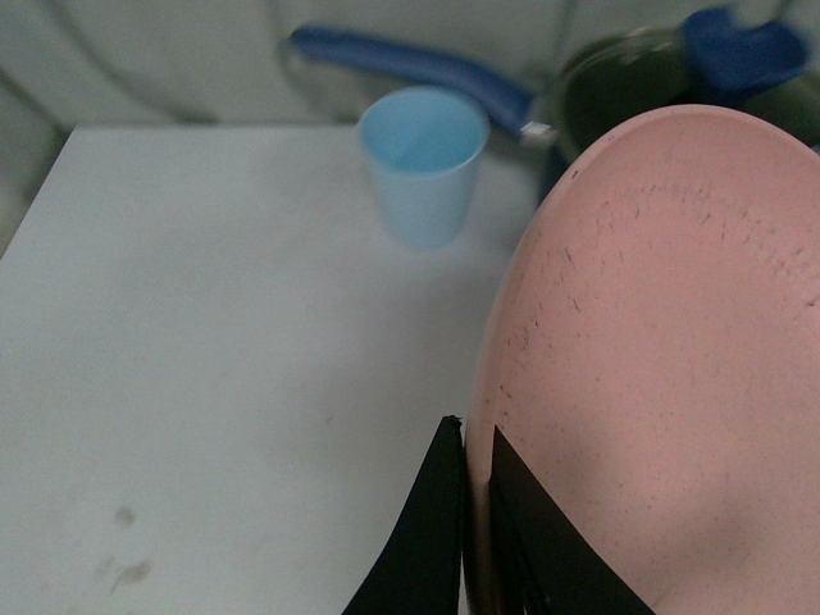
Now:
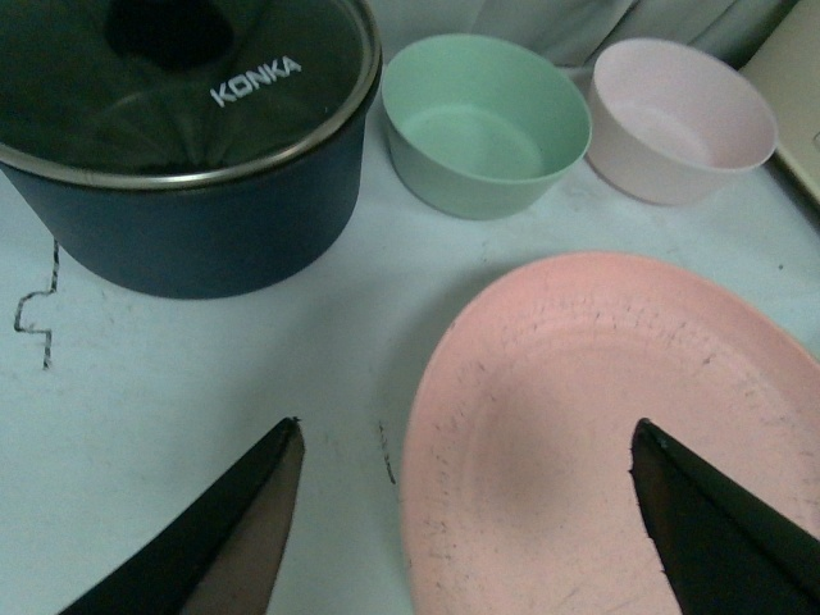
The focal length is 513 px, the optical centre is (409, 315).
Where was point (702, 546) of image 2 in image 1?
on the gripper
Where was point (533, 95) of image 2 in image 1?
out of view
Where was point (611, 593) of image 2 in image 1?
out of view
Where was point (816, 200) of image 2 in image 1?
out of view
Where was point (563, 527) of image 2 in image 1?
out of view
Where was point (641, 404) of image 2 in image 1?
out of view
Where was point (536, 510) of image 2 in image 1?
out of view
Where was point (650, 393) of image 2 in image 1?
out of view
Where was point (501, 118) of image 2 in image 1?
out of view
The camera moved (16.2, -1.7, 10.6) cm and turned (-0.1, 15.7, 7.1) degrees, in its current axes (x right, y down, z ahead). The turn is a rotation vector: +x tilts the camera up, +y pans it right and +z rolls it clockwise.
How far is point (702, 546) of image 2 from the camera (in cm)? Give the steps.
Same point in image 1: it moves with the camera, so can't triangulate
Depth ≈ 7.9 cm
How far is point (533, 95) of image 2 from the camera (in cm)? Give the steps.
Same point in image 1: out of view, so can't triangulate
Depth ≈ 31.4 cm
